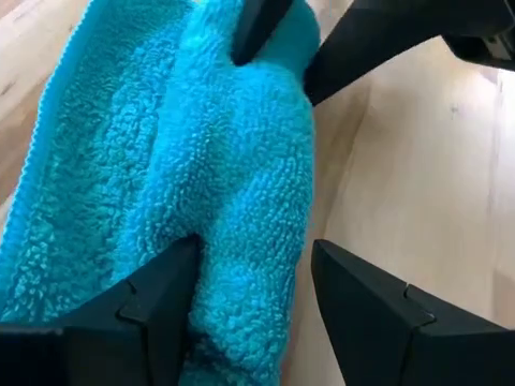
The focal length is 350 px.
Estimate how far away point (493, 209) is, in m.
0.16
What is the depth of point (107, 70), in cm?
11.9
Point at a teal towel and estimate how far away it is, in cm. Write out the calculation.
Position in the image: (170, 157)
Endpoints: (28, 154), (310, 203)
Span in the image = sqrt((310 - 28)**2 + (203 - 154)**2) = 286 px
Physical span ~ 8.6 cm
Distance from the camera = focal length * physical span / span in the image = 350 * 8.6 / 286 = 10.5 cm
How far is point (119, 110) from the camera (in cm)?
11.5
